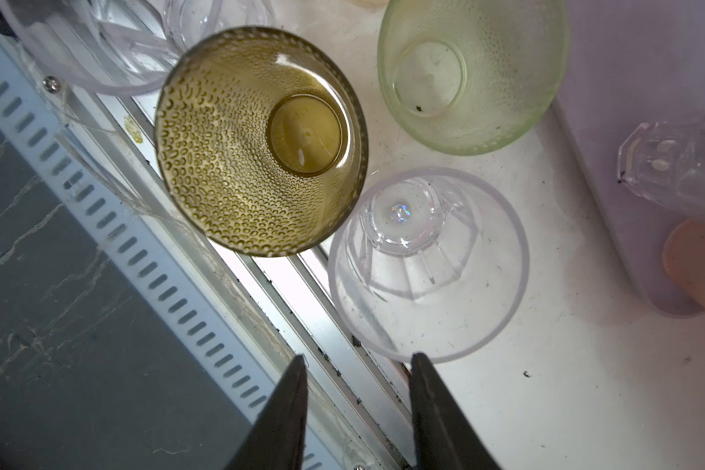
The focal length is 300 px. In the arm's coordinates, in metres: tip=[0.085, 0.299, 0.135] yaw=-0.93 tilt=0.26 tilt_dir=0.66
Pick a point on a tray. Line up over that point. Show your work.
Tray: at (689, 45)
Spot straight below the gripper: (360, 235)
Gap right in the picture ≈ 0.201 m
Gap up in the picture ≈ 0.119 m
Picture right, in the arm's axes = (cos(yaw), sin(yaw)) = (cos(-0.93), sin(-0.93)) = (0.598, -0.802)
Picture up, in the arm's axes = (-sin(yaw), cos(yaw)) = (0.802, 0.598)
Move = gap right × picture right + gap up × picture up = 0.201 × (0.598, -0.802) + 0.119 × (0.802, 0.598) = (0.216, -0.090) m
Target = tip + move = (0.085, 0.299) + (0.216, -0.090) = (0.301, 0.209) m
Distance to move = √(0.216² + (-0.090)²) = 0.234 m
Lined up before moving (within 0.02 m)? 0.234 ≥ 0.02, so no
